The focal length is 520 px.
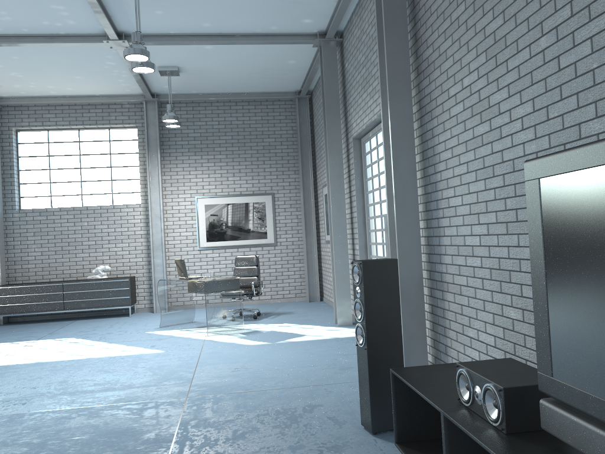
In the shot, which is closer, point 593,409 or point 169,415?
point 593,409

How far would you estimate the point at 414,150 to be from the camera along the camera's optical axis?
431cm

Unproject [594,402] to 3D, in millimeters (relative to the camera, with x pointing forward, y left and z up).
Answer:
(1425, -793, -478)

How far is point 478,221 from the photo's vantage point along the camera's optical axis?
3478 mm

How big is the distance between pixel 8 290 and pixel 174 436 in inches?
277

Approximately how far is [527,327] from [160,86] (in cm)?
785

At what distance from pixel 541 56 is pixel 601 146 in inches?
62.1

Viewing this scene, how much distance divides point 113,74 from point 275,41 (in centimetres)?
297

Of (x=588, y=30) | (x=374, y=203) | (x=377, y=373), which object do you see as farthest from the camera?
(x=374, y=203)

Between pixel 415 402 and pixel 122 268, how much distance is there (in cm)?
799

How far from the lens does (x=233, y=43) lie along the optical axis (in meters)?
7.07

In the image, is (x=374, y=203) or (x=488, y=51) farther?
(x=374, y=203)

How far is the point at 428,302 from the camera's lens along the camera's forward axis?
447 cm

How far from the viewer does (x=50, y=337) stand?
7407 millimetres

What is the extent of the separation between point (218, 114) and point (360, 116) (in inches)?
169

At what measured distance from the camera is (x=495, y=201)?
3.24m

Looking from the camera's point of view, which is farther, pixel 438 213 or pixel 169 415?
pixel 438 213

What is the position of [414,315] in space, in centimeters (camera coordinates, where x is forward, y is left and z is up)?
(427, -91, -72)

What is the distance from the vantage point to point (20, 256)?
9472mm

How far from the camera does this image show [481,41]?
3.32m

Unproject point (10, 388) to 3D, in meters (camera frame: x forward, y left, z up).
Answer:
(4.74, 2.64, -1.46)

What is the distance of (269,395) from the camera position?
13.3 feet

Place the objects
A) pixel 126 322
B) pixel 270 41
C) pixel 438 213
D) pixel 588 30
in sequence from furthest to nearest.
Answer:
pixel 126 322 → pixel 270 41 → pixel 438 213 → pixel 588 30
